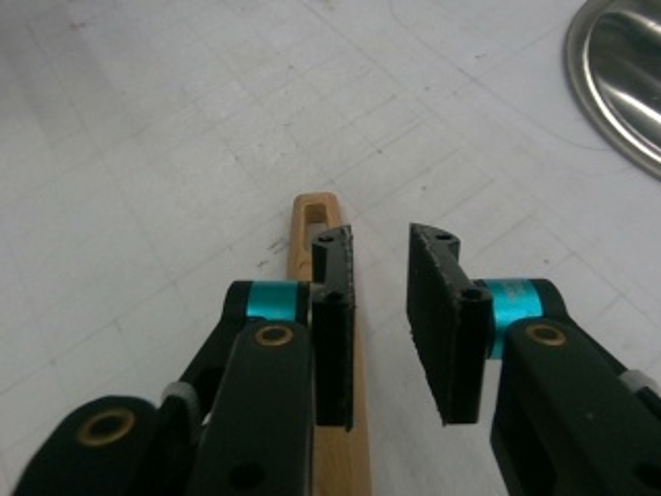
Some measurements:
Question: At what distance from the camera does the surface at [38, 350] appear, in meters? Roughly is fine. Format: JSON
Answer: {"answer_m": 0.16}

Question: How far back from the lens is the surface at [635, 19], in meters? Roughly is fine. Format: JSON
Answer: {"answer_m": 0.19}

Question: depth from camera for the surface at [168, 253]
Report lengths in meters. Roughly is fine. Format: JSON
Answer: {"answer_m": 0.18}

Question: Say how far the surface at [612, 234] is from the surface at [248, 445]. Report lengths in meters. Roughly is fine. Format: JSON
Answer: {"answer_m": 0.16}

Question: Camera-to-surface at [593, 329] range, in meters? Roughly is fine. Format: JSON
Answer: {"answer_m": 0.14}

